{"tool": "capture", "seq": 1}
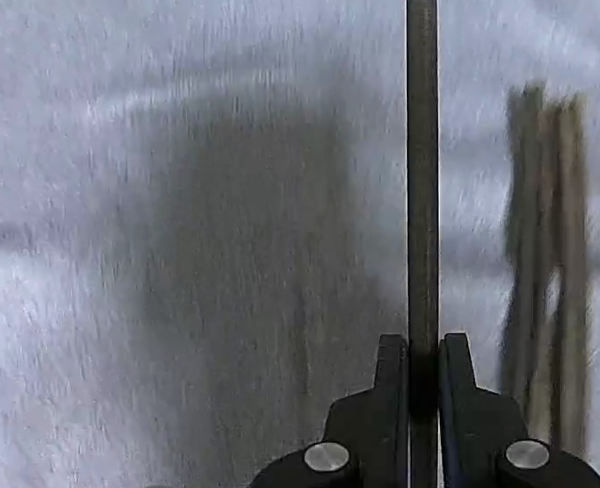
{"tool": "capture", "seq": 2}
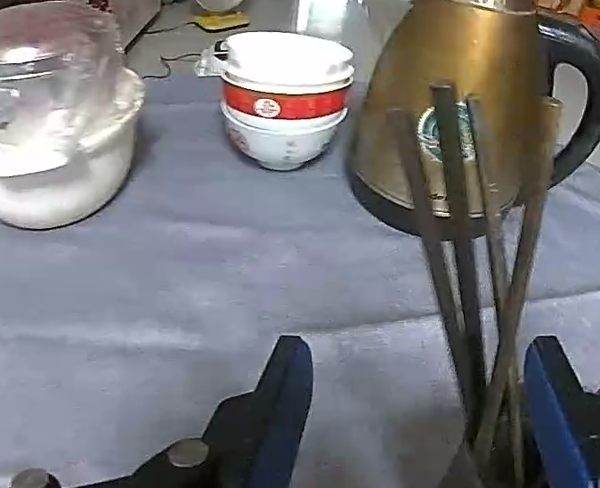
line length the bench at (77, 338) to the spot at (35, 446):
8 centimeters
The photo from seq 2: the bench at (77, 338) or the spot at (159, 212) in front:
the bench at (77, 338)
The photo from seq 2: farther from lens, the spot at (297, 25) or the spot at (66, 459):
the spot at (297, 25)
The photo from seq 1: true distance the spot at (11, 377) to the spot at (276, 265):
12 centimeters
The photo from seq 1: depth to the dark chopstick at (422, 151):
12 centimeters
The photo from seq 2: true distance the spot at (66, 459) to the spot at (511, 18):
41 centimeters
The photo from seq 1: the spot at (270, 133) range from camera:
22 centimeters
